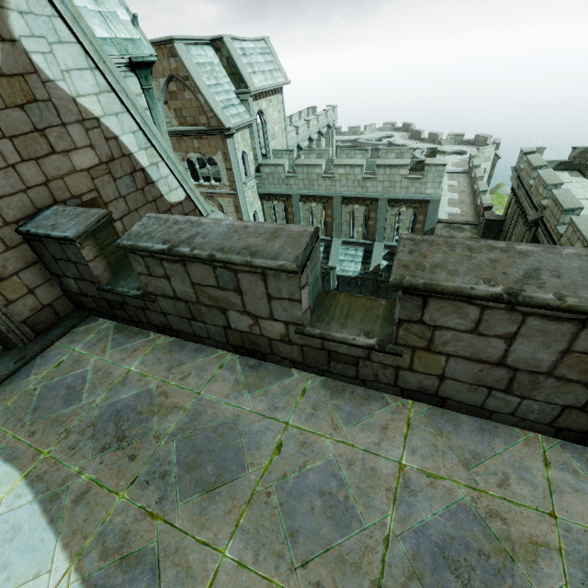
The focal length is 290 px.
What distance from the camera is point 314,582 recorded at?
2.25 meters

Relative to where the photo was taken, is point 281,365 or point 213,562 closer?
point 213,562

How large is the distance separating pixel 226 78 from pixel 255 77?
2.08 metres

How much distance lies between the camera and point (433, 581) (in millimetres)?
2189

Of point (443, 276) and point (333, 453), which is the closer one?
point (443, 276)

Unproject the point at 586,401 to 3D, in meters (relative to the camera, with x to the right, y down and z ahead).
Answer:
(2.47, 0.90, 2.48)

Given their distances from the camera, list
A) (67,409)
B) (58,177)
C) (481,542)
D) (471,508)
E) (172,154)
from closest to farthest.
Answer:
(481,542) < (471,508) < (67,409) < (58,177) < (172,154)

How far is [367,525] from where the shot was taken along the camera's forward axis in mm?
2484

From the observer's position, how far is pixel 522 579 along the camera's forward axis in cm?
215

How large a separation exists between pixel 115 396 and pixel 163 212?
4412 mm

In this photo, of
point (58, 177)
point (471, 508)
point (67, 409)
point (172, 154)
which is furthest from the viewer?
point (172, 154)

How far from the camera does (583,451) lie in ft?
9.07

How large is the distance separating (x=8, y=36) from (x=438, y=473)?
289 inches

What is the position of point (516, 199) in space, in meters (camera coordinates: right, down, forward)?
(14.53, -6.14, 19.17)

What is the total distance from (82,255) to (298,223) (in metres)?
20.3

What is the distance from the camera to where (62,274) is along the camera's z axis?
4.62 m

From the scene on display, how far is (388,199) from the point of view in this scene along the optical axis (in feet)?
64.8

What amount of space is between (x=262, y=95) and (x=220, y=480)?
82.0 feet

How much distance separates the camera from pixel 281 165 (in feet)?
69.2

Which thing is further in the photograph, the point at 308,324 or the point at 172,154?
the point at 172,154

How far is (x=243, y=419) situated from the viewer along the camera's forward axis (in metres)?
3.35

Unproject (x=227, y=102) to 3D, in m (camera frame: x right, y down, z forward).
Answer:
(-4.22, -12.14, 18.62)

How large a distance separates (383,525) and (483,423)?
148 centimetres
